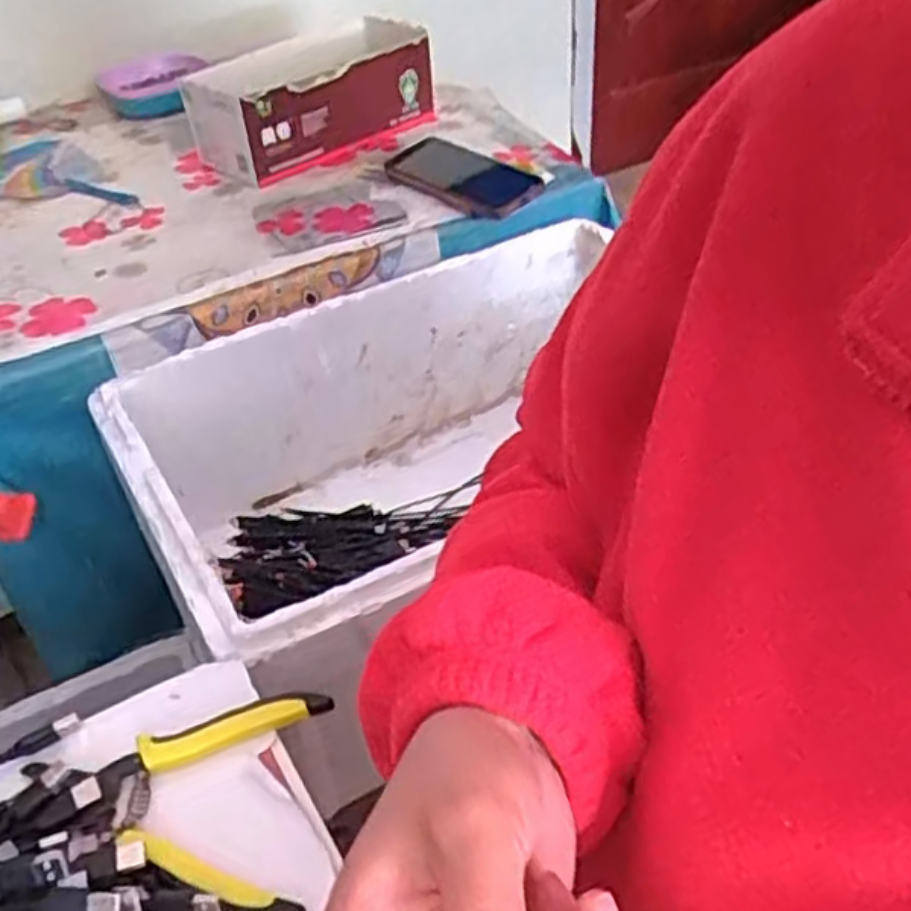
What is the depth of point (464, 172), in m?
0.937
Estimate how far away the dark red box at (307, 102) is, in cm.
101.6
